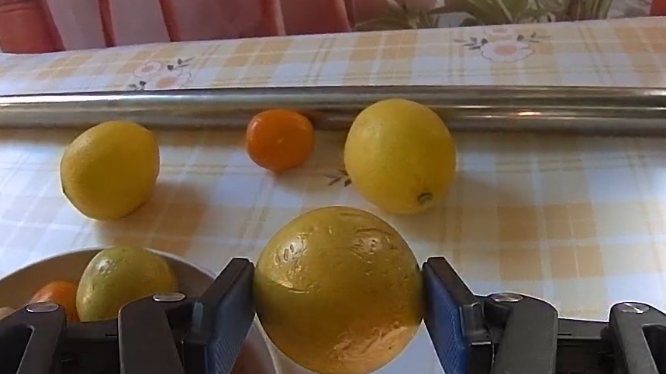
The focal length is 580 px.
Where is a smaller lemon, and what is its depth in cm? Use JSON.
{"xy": [108, 169], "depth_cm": 30.4}
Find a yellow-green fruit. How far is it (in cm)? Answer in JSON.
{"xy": [336, 280], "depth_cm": 12.5}
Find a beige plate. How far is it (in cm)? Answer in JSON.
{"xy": [255, 372], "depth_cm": 21.1}
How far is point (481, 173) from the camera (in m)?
0.31
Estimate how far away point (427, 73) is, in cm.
40.6
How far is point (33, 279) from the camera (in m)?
0.26
